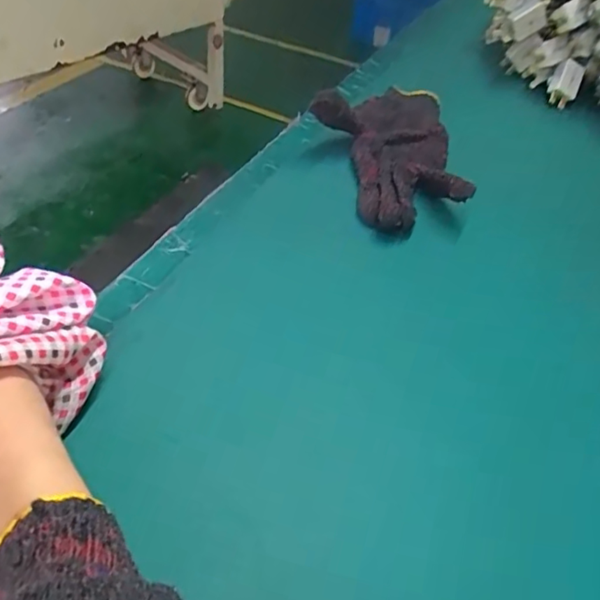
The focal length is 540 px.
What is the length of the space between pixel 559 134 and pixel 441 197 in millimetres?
367

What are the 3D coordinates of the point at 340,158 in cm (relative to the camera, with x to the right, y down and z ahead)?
(3.7, -13.1, 49.6)

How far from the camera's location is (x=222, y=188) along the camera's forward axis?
456mm

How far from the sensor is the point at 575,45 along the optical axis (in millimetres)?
648

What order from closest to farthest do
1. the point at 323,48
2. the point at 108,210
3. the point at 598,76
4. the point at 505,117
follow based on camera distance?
1. the point at 598,76
2. the point at 505,117
3. the point at 108,210
4. the point at 323,48

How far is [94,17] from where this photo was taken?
137.9cm

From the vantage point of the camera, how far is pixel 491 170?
0.818 metres

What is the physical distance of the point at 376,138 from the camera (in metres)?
0.495

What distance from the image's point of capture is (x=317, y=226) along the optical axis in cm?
44.0

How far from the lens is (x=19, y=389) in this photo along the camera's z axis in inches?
10.06

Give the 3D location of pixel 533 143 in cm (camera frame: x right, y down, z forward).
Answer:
(32.6, -21.9, 74.8)

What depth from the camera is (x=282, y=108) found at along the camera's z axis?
1.976 metres

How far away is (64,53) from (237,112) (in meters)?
0.642

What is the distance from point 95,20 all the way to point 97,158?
0.399m

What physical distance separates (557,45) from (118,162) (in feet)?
4.209

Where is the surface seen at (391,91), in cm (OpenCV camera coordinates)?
(9.4, -21.4, 55.2)

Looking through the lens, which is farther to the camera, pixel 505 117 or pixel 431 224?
pixel 505 117

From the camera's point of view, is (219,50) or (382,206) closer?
(382,206)

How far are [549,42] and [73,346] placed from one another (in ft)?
2.156

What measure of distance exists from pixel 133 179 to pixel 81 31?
397 millimetres

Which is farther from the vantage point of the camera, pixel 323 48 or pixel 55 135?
pixel 323 48

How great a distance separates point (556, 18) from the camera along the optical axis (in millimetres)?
654

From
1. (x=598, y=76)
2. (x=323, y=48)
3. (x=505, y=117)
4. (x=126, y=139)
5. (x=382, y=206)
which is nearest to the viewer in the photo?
(x=382, y=206)
